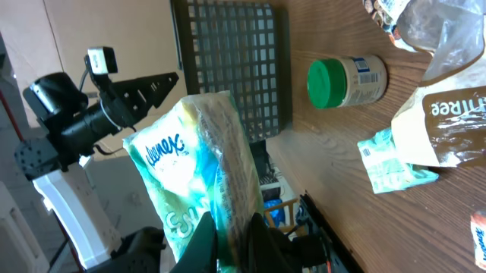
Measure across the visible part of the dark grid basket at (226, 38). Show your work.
True size ≈ 23.6 cm
Edges: (184, 72), (279, 67)
Size in the image = √((279 - 184)² + (72 - 67)²) = 95 px
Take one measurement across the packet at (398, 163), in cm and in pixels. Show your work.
True size ≈ 7.2 cm
Edges: (386, 129), (407, 187)
Size in the image = √((407 - 386)² + (187 - 129)²) = 62 px
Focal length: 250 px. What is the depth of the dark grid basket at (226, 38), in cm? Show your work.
Depth = focal length × true size / size in the image = 250 × 23.6 / 95 = 62.1 cm
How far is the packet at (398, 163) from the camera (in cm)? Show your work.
Depth = focal length × true size / size in the image = 250 × 7.2 / 62 = 29.0 cm
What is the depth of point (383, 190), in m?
0.333
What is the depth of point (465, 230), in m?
0.246
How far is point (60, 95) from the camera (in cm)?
39.0
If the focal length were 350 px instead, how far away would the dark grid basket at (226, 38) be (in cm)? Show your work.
Depth = focal length × true size / size in the image = 350 × 23.6 / 95 = 86.9 cm
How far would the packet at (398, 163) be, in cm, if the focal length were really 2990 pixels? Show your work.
Depth = focal length × true size / size in the image = 2990 × 7.2 / 62 = 347.2 cm
